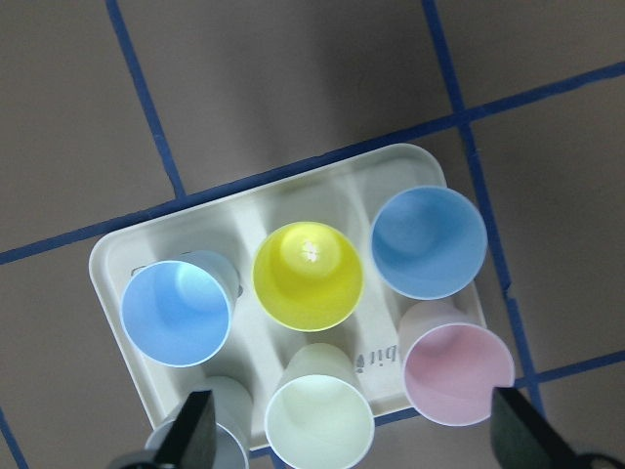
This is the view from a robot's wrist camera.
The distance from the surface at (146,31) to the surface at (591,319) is 44.1 cm.
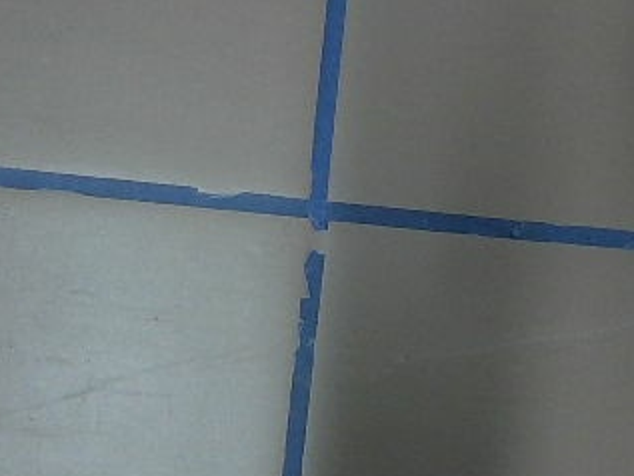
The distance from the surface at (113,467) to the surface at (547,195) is 26.9 cm.
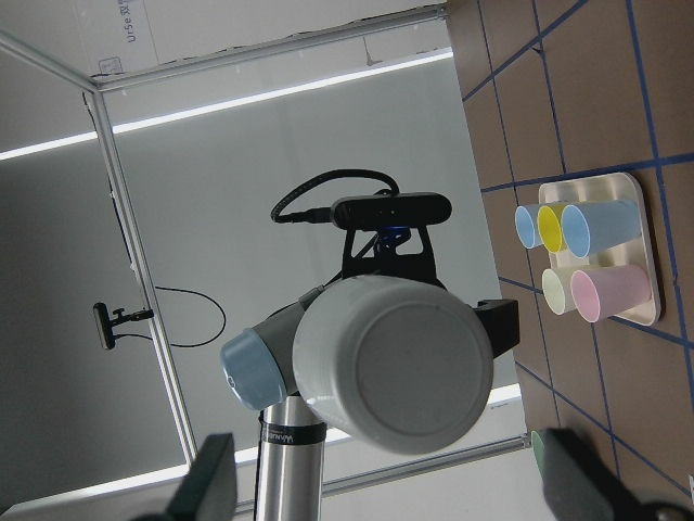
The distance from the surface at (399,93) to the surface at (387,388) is 223.7 cm.
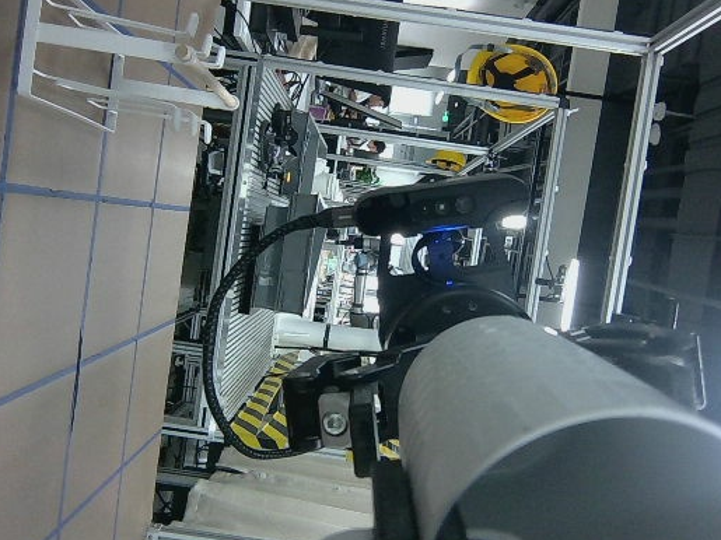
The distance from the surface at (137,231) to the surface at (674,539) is 103.3 cm.
